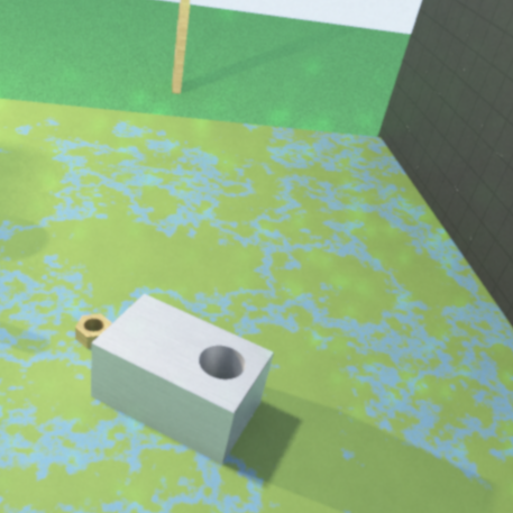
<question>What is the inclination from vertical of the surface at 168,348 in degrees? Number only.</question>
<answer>90</answer>
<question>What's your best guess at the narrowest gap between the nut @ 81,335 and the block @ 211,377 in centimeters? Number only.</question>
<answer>2</answer>
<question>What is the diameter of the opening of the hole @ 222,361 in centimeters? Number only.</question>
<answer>3</answer>
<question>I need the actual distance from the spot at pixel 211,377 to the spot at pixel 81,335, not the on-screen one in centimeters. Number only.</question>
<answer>13</answer>
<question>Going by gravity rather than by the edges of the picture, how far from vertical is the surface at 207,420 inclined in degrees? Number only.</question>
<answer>0</answer>
